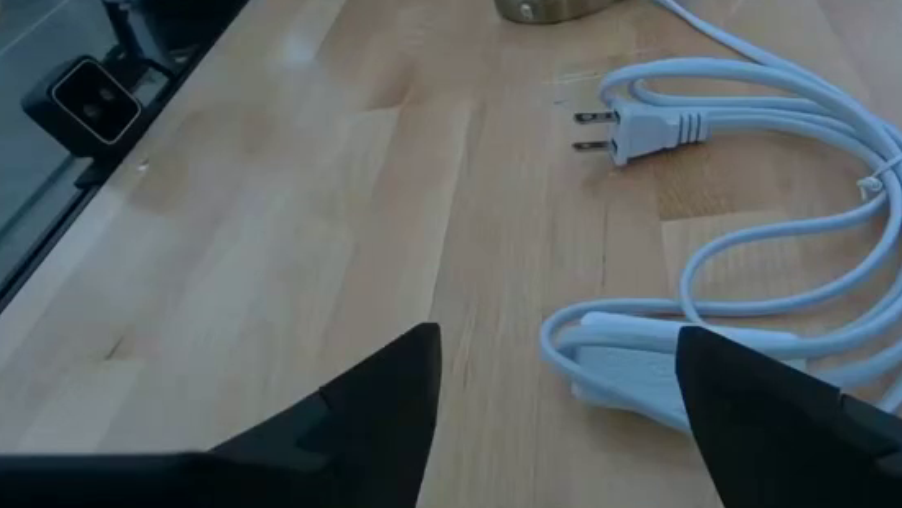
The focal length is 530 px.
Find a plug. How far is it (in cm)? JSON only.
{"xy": [653, 128], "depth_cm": 21.5}
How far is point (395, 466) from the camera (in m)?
0.077
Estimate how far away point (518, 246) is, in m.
0.212
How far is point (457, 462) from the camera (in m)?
0.164
